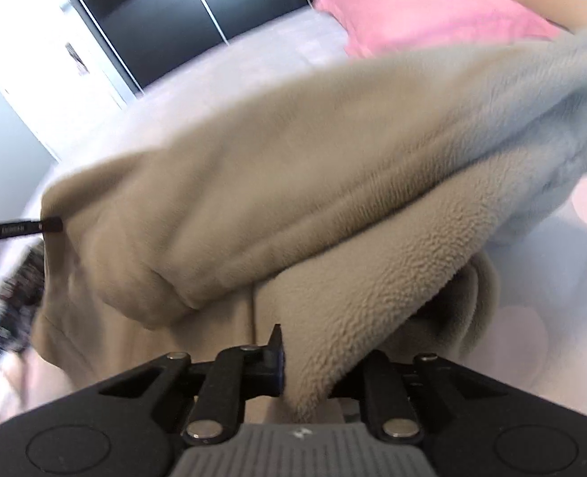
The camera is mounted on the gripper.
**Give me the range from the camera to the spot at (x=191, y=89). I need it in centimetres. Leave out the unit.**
94.6

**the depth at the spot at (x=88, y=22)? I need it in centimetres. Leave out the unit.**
163.4

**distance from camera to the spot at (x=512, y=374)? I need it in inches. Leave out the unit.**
7.3

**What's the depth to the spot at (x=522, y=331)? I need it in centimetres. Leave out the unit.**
20.3

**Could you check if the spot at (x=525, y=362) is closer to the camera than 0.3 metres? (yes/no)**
yes

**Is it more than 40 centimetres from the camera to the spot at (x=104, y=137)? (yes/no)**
yes

